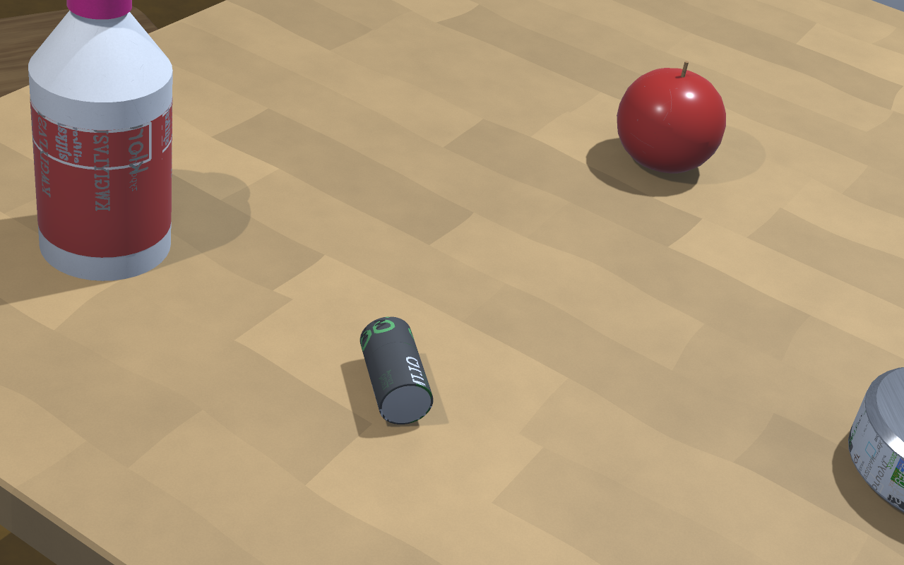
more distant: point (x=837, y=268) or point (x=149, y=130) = point (x=837, y=268)
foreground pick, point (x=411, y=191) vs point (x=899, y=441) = point (x=899, y=441)
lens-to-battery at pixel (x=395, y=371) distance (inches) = 24.6
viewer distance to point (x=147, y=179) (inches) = 26.2
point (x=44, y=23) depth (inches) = 74.7
